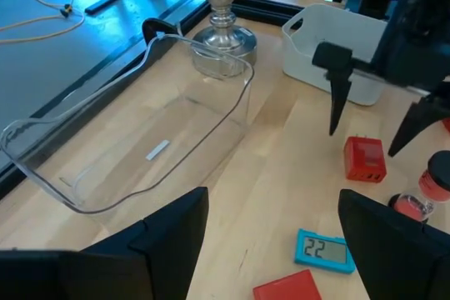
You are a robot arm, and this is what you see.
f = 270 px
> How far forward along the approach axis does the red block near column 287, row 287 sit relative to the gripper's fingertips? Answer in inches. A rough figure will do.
Close to 4 inches.
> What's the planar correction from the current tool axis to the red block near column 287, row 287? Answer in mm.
Shift 29 millimeters right and 162 millimeters down.
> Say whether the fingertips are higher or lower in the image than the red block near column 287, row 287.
In the image, the fingertips appear higher than the red block near column 287, row 287.
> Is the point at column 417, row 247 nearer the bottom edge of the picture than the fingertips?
Yes.
